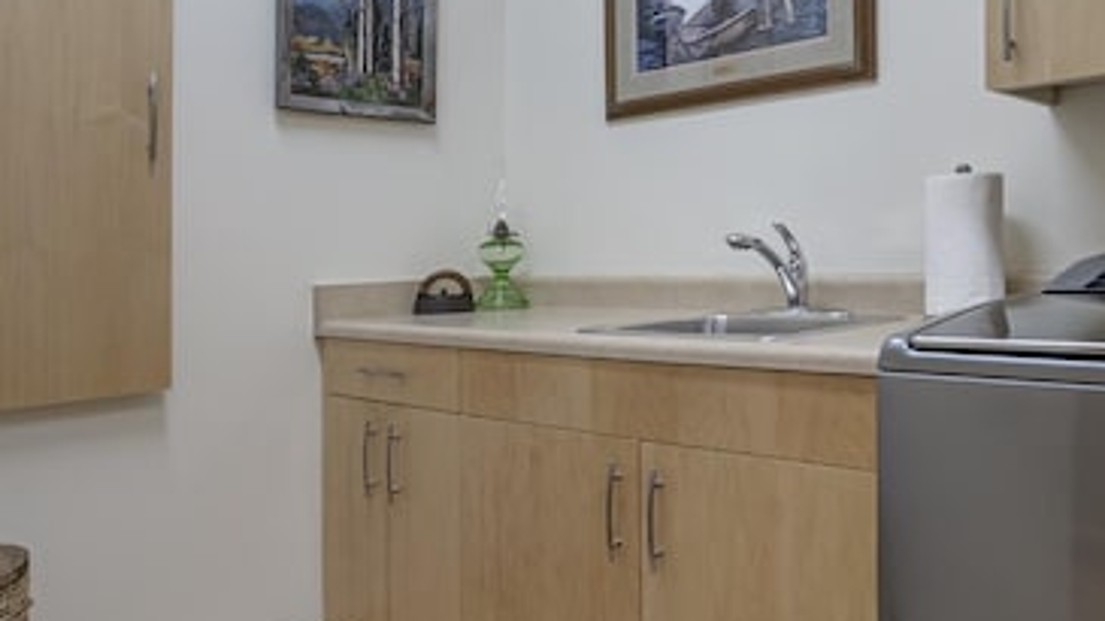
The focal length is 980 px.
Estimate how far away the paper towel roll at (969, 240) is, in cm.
181.0
